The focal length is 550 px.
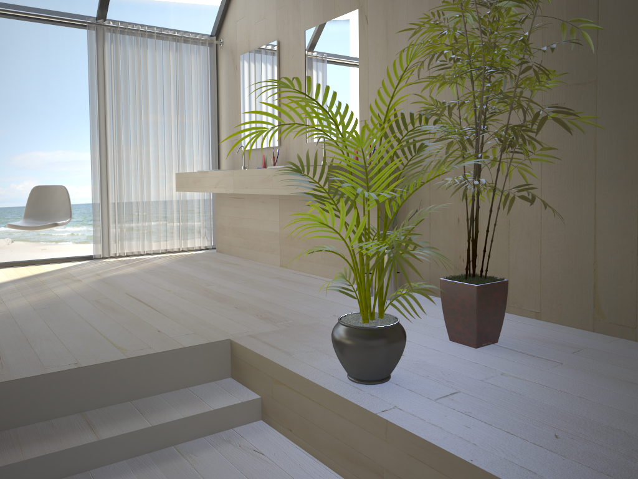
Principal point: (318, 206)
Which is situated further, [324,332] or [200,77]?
[200,77]

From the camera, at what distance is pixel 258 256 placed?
15.4 feet

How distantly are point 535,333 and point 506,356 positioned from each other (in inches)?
15.5

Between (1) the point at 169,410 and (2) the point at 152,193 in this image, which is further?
(2) the point at 152,193

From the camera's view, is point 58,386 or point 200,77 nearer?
point 58,386

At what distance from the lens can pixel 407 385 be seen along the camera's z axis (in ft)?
6.08

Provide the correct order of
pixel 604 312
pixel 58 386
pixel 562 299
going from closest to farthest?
1. pixel 58 386
2. pixel 604 312
3. pixel 562 299

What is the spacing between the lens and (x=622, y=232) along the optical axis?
235 centimetres

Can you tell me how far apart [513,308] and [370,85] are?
169 centimetres

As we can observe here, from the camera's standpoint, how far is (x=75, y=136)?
1411 cm

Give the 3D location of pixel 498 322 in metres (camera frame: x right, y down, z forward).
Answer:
(0.74, 0.48, 2.29)

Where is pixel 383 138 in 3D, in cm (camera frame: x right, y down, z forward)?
(42, -44, 356)

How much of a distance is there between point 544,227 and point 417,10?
149 centimetres

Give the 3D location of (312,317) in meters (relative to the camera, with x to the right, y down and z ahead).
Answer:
(-0.03, 0.56, 2.79)

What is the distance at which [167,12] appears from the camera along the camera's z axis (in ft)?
48.6

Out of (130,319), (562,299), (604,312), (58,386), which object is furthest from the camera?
(130,319)

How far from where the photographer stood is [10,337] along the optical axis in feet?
8.10

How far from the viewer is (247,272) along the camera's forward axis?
4.16 m

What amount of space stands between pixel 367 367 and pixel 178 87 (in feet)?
13.5

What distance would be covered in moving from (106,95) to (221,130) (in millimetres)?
1128

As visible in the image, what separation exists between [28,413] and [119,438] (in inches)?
14.4

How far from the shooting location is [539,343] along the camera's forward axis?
2.30 meters

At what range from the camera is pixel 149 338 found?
2437 mm
